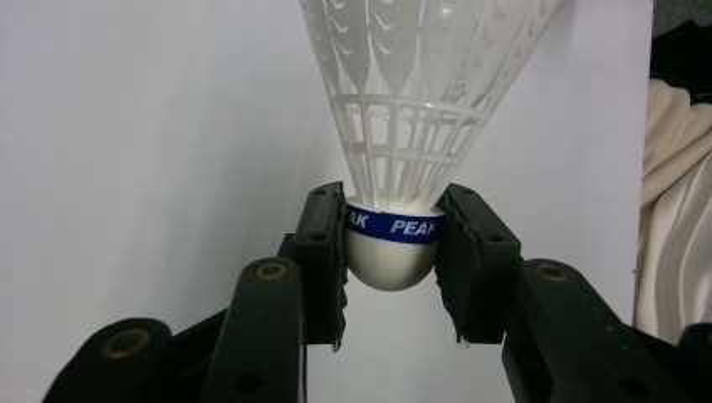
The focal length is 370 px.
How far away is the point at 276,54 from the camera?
0.247m

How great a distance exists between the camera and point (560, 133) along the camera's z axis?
24.8cm

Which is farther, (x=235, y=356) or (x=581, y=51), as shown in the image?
(x=581, y=51)

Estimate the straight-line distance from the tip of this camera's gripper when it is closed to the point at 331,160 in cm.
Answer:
13.0

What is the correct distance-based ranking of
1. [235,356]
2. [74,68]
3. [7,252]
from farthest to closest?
[74,68]
[7,252]
[235,356]

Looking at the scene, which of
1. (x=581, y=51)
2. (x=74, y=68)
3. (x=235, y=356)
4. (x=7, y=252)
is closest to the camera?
(x=235, y=356)

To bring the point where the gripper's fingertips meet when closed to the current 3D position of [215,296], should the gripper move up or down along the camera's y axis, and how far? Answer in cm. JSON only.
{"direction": "down", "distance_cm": 4.9}

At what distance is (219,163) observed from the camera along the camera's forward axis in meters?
0.232

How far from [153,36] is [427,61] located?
249 millimetres

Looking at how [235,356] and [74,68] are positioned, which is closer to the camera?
[235,356]

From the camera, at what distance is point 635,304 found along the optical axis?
0.901 ft

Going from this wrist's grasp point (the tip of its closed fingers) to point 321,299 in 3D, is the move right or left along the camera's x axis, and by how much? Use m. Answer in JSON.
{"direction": "left", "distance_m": 0.017}

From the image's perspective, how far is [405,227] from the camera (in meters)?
0.086

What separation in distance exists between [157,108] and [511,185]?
0.238 m

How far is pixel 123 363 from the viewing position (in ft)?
0.174

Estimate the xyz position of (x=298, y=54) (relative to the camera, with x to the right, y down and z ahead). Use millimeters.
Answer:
(-40, -101, 248)

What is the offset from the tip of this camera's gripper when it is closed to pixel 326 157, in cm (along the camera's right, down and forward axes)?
(-2.9, -3.7, 12.4)

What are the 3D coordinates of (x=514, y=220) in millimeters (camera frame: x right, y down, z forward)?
(103, 12, 237)

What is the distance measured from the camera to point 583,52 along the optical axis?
25.9 centimetres

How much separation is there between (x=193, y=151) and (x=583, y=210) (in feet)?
0.846

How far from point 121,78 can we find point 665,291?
412mm

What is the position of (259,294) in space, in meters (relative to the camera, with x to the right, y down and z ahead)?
(-0.017, 0.017, 0.065)

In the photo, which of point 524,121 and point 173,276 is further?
point 524,121

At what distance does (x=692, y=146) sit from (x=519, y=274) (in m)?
0.341

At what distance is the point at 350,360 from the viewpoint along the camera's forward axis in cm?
21.7

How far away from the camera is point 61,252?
0.218m

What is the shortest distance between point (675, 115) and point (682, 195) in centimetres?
7.4
